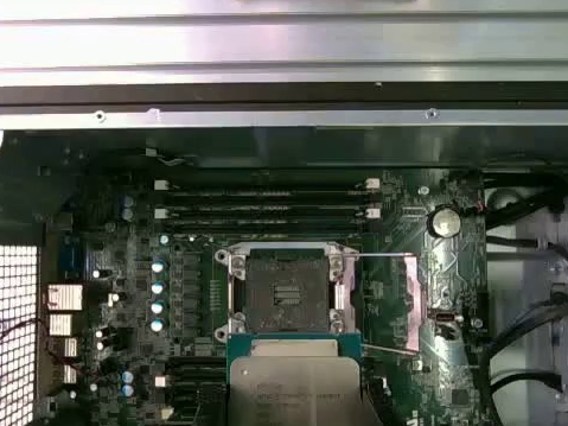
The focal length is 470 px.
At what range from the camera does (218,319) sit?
1.095 feet

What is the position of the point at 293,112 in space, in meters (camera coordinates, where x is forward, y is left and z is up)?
(0.195, -0.004, 0.041)

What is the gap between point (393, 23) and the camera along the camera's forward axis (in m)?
0.372

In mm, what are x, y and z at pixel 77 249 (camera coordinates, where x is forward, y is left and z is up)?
(334, 149, -27)

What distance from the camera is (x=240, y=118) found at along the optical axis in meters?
0.195

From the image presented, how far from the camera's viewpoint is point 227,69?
36.3cm

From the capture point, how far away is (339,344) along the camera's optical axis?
0.158 m

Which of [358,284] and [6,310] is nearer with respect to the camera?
[6,310]

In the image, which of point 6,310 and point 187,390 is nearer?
point 6,310

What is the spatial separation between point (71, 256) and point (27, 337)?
6.4 cm

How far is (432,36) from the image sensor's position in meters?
0.370

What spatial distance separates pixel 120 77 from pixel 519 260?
1.096 feet

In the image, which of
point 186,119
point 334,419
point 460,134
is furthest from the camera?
point 460,134

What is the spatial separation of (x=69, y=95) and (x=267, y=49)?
206mm

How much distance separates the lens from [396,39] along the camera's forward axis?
370 mm

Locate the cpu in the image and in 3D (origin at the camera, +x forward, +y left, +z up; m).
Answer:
[293,420], at (0.150, -0.003, -0.067)

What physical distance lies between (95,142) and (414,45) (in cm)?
25.0

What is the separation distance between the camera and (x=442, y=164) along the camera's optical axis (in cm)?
33.9
